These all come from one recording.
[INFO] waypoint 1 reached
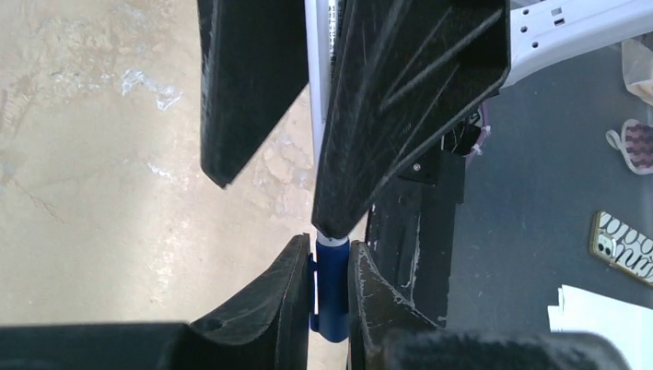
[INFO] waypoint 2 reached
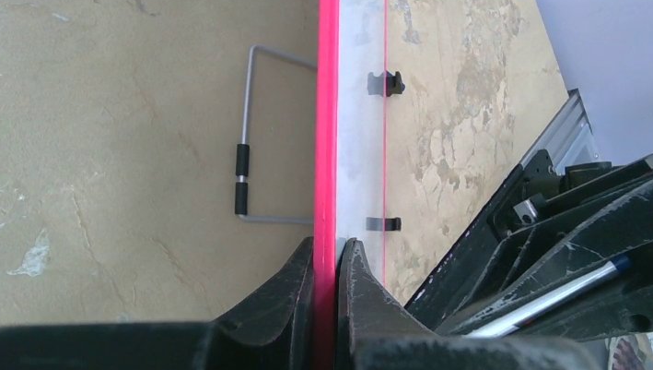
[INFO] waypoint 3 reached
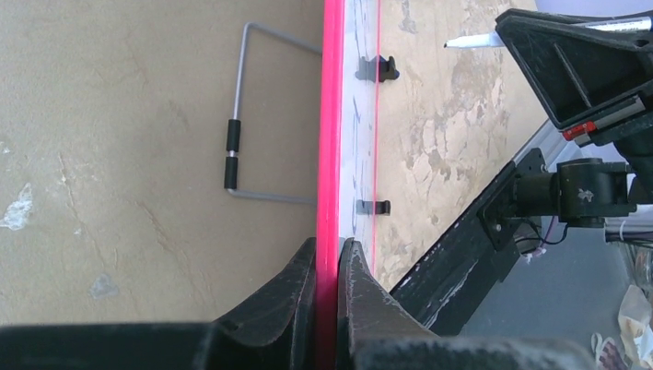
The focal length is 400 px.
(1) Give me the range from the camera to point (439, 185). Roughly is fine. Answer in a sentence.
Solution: Point (439, 185) sits about 49 centimetres away.
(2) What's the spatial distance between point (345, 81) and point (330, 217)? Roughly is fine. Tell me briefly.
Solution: Best guess: 4 centimetres.
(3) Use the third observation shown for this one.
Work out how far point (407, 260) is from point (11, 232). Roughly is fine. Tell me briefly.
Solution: Straight line: 35 centimetres.
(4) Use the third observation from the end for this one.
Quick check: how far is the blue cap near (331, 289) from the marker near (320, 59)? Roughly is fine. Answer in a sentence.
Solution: That's roughly 7 centimetres.
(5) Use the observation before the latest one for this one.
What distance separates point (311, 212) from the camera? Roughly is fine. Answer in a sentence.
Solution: The depth is 39 centimetres.
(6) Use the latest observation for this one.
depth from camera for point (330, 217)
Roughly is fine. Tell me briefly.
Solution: 11 centimetres from the camera.
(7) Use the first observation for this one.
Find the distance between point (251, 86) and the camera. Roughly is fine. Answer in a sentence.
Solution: It's 14 centimetres away.
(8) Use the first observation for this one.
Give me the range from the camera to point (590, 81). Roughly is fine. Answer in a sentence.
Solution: Point (590, 81) sits about 64 centimetres away.
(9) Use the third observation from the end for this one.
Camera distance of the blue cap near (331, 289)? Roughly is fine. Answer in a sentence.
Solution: I'd say 13 centimetres.
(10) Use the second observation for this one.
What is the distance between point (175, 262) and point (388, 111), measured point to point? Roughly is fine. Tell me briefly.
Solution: Straight line: 28 centimetres.
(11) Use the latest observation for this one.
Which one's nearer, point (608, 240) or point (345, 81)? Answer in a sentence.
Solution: Point (345, 81) is the nearer one.
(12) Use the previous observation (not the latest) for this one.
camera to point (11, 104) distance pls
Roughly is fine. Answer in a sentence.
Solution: The depth is 27 centimetres.
